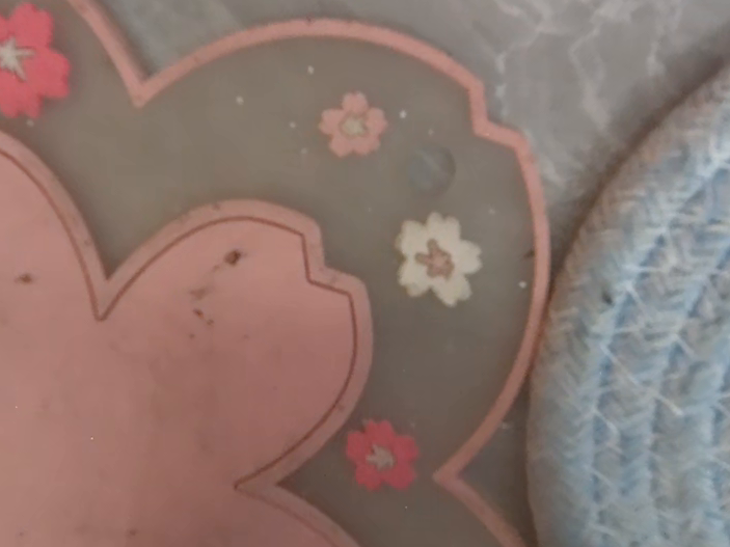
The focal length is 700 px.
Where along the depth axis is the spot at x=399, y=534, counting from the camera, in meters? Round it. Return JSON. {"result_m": 0.11}
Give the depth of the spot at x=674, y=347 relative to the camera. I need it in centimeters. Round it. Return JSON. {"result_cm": 10}
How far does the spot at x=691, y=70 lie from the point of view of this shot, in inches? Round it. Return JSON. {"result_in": 4}
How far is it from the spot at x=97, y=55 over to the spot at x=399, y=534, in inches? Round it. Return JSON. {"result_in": 3}
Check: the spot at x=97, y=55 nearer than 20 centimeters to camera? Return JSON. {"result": true}
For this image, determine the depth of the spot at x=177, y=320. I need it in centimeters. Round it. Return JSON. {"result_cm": 10}
